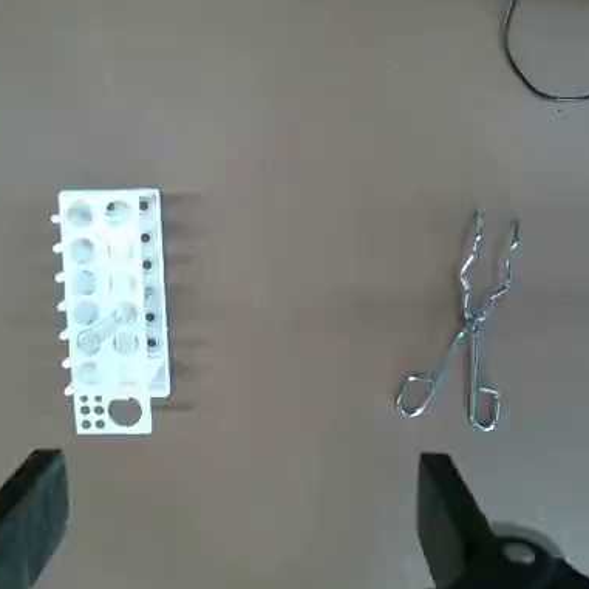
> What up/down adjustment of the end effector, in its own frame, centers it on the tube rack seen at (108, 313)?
down: 4.0 centimeters
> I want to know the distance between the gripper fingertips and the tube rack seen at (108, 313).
40.9 centimeters
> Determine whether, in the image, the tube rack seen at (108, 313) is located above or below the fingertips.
above
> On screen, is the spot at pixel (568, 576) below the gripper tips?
yes
